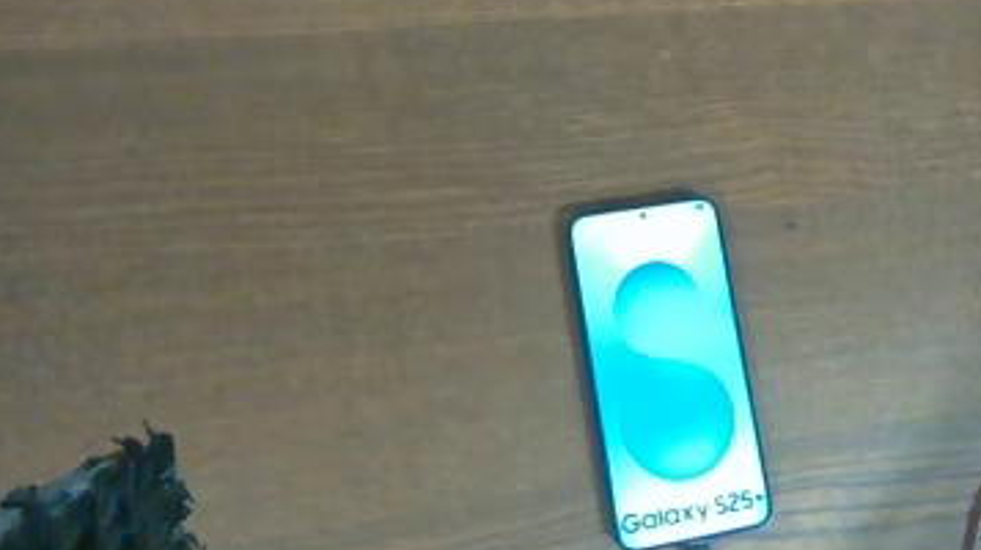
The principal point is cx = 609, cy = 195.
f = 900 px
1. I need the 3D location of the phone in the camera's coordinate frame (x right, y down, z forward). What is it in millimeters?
34, 116, 418
